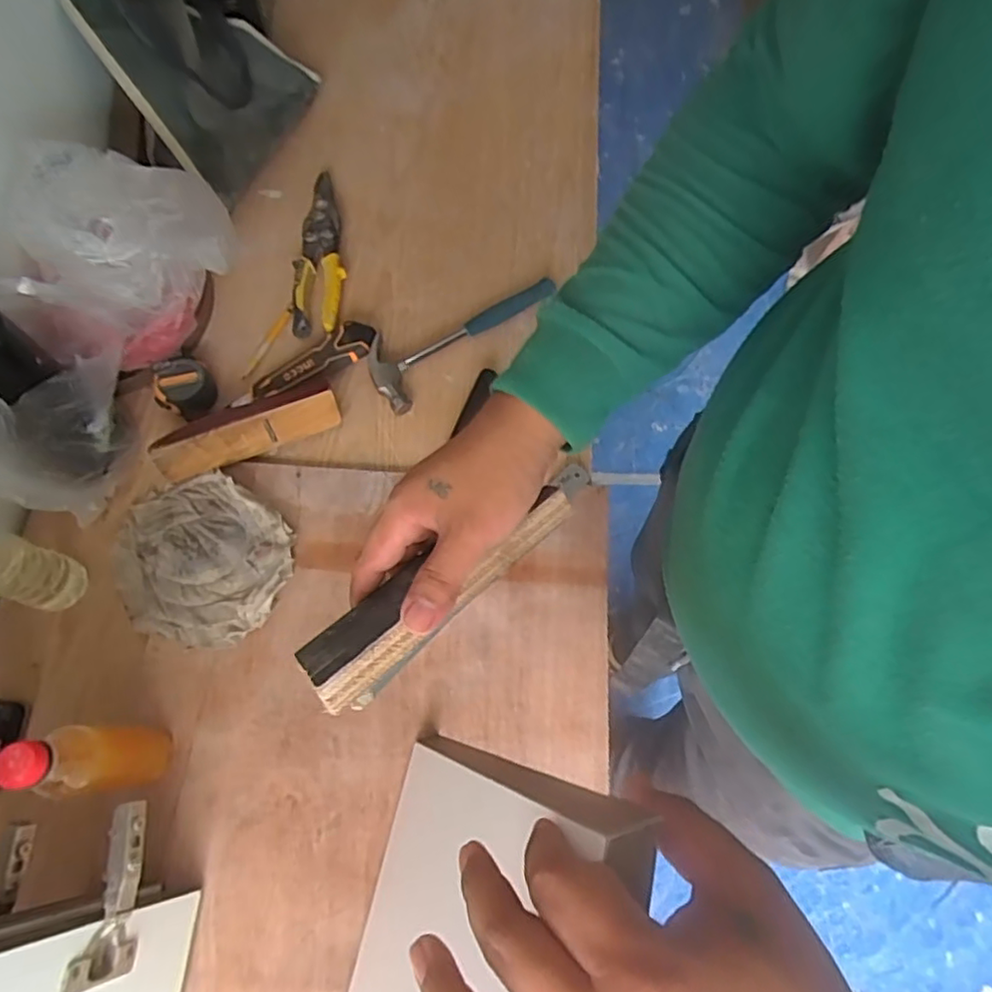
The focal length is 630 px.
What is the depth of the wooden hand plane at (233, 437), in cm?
67.5
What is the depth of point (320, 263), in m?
0.771
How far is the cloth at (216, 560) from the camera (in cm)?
64.1
